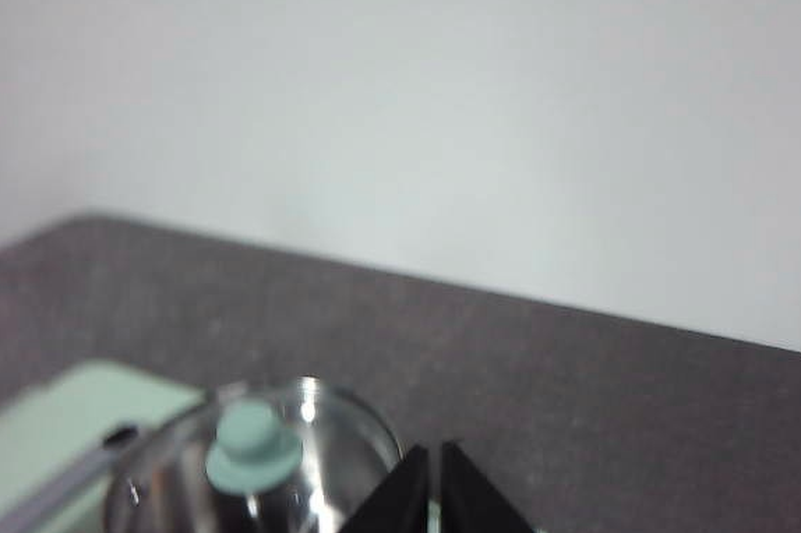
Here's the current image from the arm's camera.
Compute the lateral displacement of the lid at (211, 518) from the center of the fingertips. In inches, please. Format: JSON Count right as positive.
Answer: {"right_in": -5.1}
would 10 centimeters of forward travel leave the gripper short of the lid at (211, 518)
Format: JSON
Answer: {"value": true}
